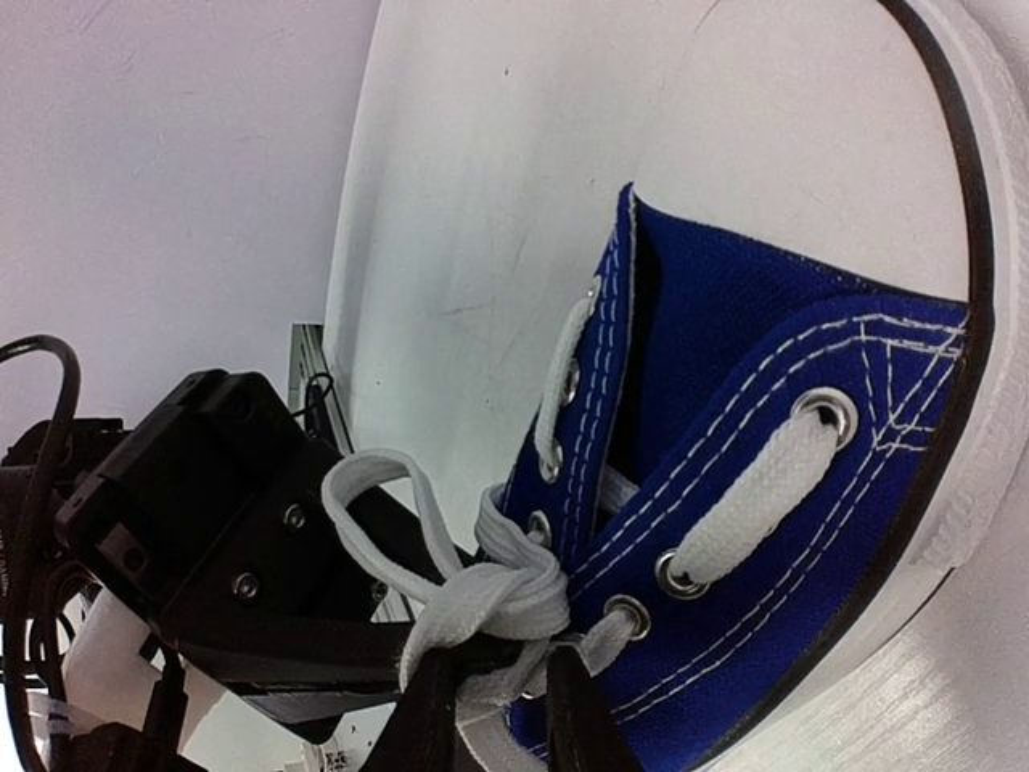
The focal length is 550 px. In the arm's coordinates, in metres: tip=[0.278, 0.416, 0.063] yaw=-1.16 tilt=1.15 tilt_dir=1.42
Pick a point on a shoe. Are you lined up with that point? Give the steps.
Shoe: at (777, 438)
Spot straight below the gripper: (515, 664)
Offset right in the picture: about 0.042 m
Offset up in the picture: about 0.043 m
Picture right, in the arm's axes = (cos(yaw), sin(yaw)) = (cos(-1.16), sin(-1.16)) = (0.399, -0.917)
Picture up, in the arm's axes = (-sin(yaw), cos(yaw)) = (0.917, 0.399)
Move = offset right * picture right + offset up * picture up = 0.042 * (0.399, -0.917) + 0.043 * (0.917, 0.399) = (0.056, -0.021) m
Target = tip + move = (0.278, 0.416) + (0.056, -0.021) = (0.334, 0.395) m
Distance to move = sqrt(0.056^2 + (-0.021)^2) = 0.060 m
Lined up (within 0.02 m)? 0.060 >= 0.02, so no
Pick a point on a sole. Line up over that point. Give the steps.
Sole: at (967, 475)
Spot straight below the gripper: (515, 664)
Offset right in the picture: about 0.063 m
Offset up in the picture: about 0.036 m
Picture right, in the arm's axes = (cos(yaw), sin(yaw)) = (cos(-1.16), sin(-1.16)) = (0.399, -0.917)
Picture up, in the arm's axes = (-sin(yaw), cos(yaw)) = (0.917, 0.399)
Move = offset right * picture right + offset up * picture up = 0.063 * (0.399, -0.917) + 0.036 * (0.917, 0.399) = (0.058, -0.043) m
Target = tip + move = (0.278, 0.416) + (0.058, -0.043) = (0.336, 0.373) m
Distance to move = sqrt(0.058^2 + (-0.043)^2) = 0.072 m
Lined up to begin with (within 0.02 m)? 0.072 >= 0.02, so no
